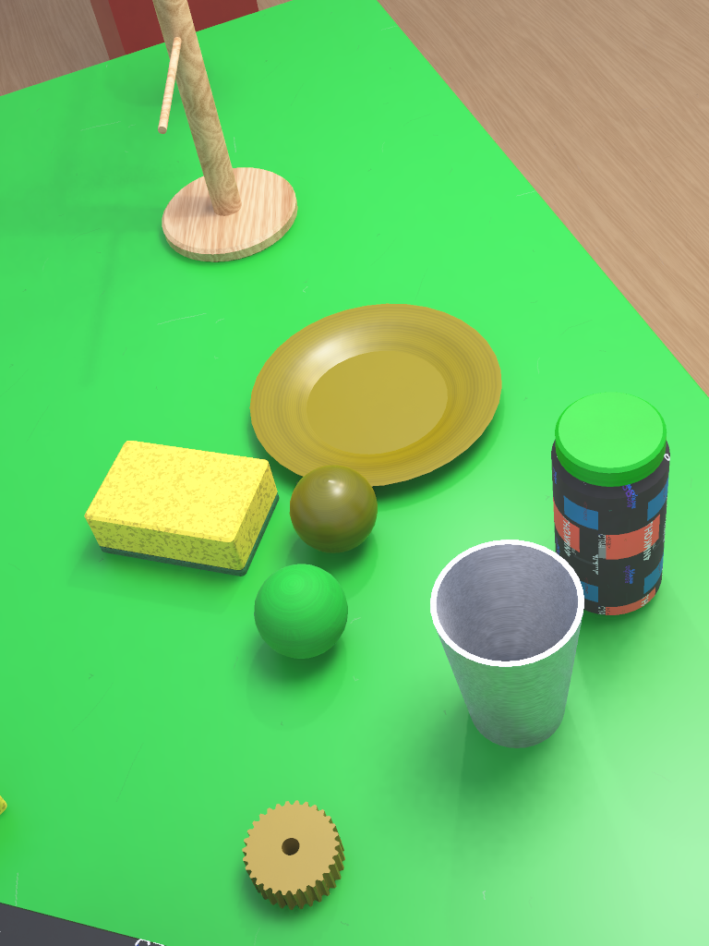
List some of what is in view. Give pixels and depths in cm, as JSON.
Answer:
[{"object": "ball", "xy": [301, 611], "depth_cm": 70.9}, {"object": "jar", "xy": [611, 498], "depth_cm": 64.6}]

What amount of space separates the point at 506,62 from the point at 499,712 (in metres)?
1.862

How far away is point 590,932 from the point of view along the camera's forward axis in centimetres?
61.6

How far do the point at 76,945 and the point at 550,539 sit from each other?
373mm

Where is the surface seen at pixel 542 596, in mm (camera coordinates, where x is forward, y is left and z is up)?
(667, -103, -67)

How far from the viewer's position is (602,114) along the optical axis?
6.957 feet

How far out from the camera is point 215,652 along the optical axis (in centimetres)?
76.1

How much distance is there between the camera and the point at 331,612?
2.349 feet

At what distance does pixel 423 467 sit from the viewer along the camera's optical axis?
0.814 m

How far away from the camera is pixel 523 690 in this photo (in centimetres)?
62.5

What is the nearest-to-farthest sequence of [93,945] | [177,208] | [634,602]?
1. [93,945]
2. [634,602]
3. [177,208]

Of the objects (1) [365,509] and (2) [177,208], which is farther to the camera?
(2) [177,208]

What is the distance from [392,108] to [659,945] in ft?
2.555

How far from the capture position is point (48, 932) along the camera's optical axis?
58.6 centimetres

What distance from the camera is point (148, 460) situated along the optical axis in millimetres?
823

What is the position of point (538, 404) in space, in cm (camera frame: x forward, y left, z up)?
(85.7, -12.9, 4.8)

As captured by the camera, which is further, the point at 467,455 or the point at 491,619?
the point at 467,455

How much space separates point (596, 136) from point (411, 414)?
1.381 m
